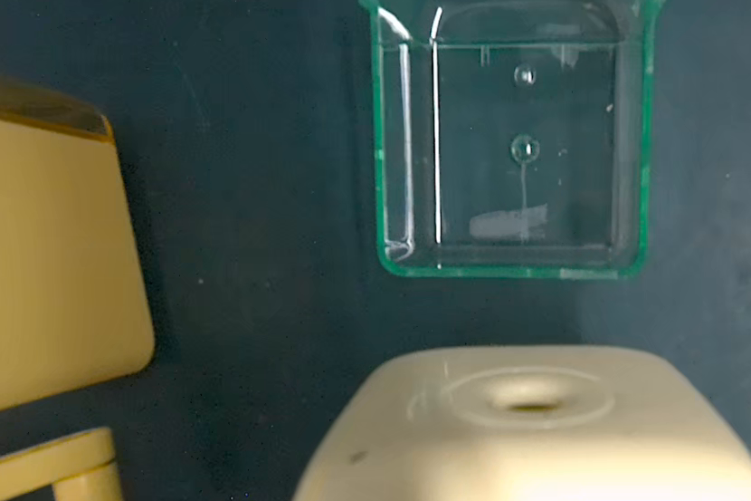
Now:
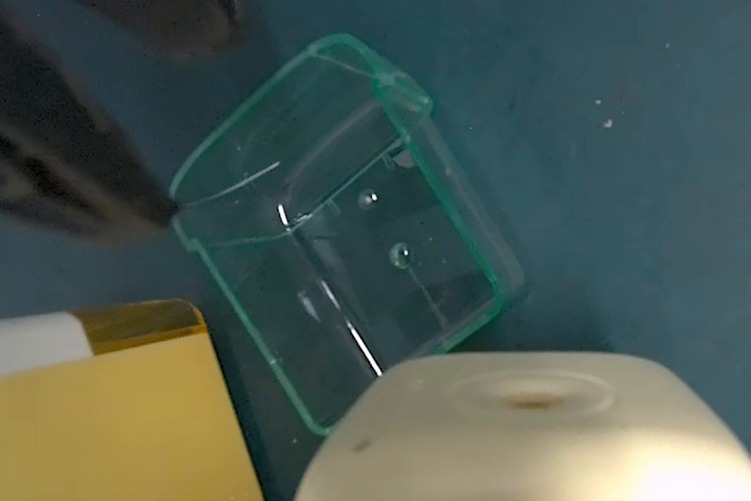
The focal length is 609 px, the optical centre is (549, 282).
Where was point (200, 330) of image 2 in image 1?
[107, 140]
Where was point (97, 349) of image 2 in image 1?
out of view
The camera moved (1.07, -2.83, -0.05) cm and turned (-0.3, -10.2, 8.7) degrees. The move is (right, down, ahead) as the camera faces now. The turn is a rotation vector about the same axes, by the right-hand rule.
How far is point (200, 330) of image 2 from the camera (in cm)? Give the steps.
In image 1: (107, 140)
Lens distortion: small, but non-square pixels can throw off triangulation
Depth ~ 15.4 cm
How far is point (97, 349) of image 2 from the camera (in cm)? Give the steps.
In image 1: out of view, so can't triangulate
Depth ~ 12.8 cm
